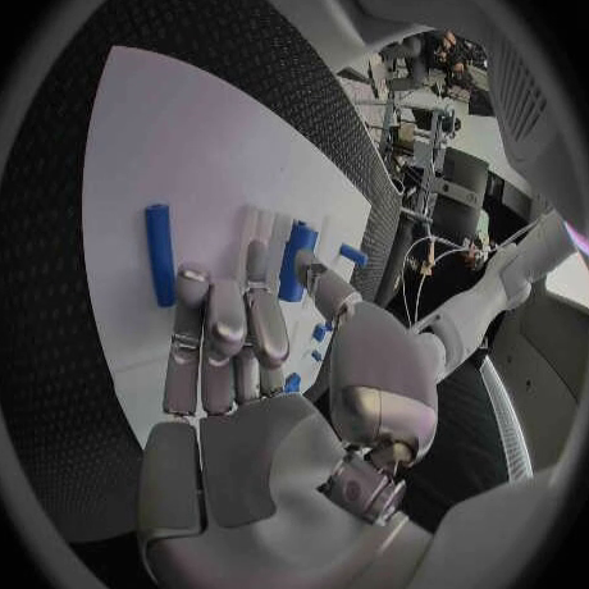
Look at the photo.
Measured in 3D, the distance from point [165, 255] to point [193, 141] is 2 in.
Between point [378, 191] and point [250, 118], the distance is 13 in.
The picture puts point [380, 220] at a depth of 16 in.
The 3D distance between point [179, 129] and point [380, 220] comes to 18 in.
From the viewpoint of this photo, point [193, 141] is 3 in away.
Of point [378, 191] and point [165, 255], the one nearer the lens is point [165, 255].
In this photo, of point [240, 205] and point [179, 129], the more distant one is point [240, 205].
